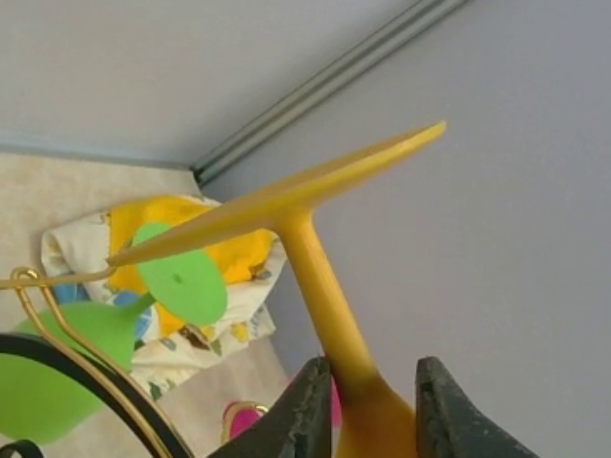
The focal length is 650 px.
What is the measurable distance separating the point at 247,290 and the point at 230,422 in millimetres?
160

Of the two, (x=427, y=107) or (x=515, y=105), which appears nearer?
(x=515, y=105)

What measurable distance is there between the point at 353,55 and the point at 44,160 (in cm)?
41.1

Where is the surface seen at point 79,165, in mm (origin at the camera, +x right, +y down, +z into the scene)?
(-259, -71, 788)

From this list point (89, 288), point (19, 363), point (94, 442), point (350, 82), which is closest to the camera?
point (19, 363)

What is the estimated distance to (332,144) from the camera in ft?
3.064

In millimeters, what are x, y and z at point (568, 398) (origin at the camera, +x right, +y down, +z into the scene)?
(332, 214, 779)

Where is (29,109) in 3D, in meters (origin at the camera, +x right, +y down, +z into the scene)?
(-0.280, -0.121, 0.707)

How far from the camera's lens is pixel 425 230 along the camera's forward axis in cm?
86.9

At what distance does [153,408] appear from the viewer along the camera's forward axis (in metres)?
0.309

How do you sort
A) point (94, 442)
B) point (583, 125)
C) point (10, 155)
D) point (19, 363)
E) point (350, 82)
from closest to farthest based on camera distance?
point (19, 363), point (94, 442), point (10, 155), point (583, 125), point (350, 82)

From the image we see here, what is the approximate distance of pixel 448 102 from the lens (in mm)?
850

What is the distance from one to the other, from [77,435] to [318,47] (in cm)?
54.2

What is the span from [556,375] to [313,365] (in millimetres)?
741

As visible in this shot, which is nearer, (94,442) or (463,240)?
(94,442)

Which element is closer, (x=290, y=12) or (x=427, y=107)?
(x=290, y=12)

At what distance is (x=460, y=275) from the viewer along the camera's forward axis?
2.775 ft

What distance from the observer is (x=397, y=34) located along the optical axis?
2.833ft

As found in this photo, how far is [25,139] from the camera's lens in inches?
29.12

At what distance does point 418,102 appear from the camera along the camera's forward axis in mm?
870

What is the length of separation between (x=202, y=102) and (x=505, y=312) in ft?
1.545

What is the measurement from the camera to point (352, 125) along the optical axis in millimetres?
917

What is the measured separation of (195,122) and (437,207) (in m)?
0.339
